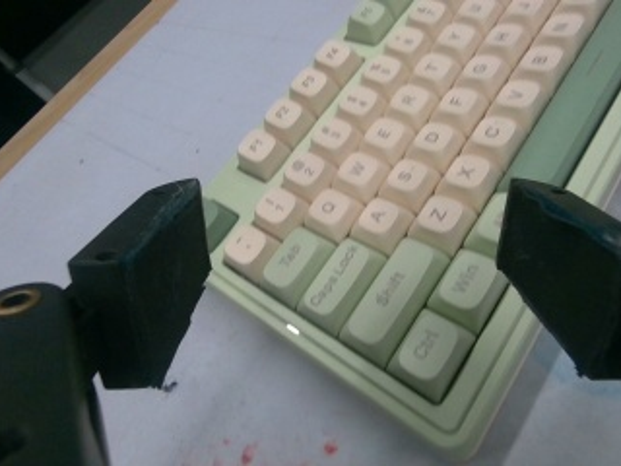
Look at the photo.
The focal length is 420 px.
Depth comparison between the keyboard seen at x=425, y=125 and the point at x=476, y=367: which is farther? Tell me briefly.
The keyboard seen at x=425, y=125, by depth.
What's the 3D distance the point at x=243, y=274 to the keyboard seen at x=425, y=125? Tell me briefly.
9.0 centimeters or so.
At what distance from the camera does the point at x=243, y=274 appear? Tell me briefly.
Depth: 16.1 centimeters.
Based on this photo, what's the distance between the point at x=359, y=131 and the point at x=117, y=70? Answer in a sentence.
That's roughly 27.6 centimeters.
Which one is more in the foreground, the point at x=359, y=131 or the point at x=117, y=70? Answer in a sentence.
That would be the point at x=359, y=131.
